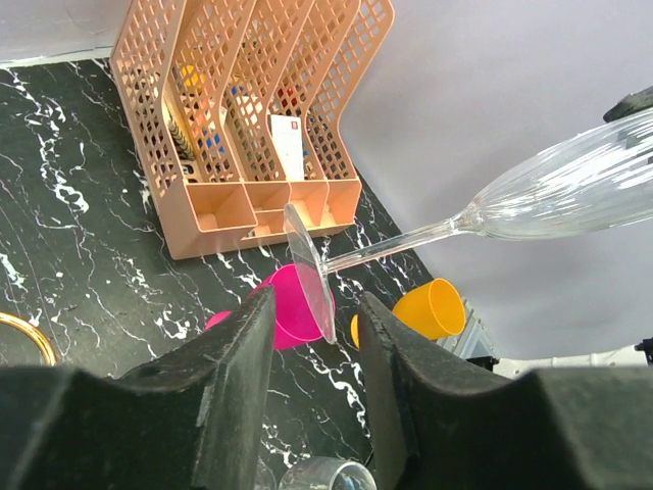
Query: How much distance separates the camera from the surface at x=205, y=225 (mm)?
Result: 563 millimeters.
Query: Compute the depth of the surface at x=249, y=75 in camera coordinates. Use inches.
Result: 24.0 inches.
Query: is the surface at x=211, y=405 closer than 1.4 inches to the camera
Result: No.
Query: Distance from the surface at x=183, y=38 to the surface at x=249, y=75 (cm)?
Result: 10.7 centimeters.
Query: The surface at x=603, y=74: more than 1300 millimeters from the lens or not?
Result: No.
